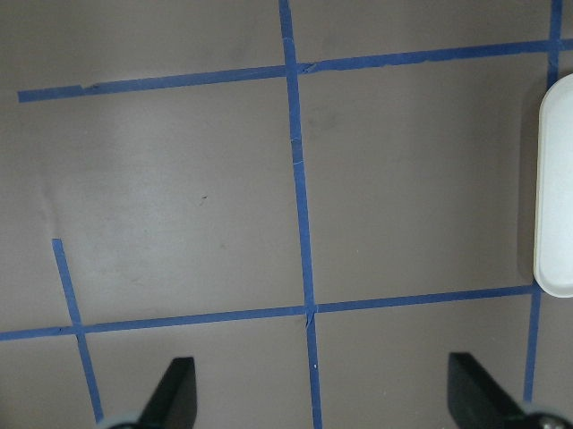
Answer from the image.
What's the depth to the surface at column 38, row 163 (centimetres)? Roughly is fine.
around 39 cm
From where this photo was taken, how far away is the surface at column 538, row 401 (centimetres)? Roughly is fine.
around 47 cm
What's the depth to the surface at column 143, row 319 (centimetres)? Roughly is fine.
around 44 cm
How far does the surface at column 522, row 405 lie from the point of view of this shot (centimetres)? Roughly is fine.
around 47 cm
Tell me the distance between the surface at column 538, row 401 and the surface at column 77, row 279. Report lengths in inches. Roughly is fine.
around 21 in
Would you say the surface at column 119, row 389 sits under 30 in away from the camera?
yep
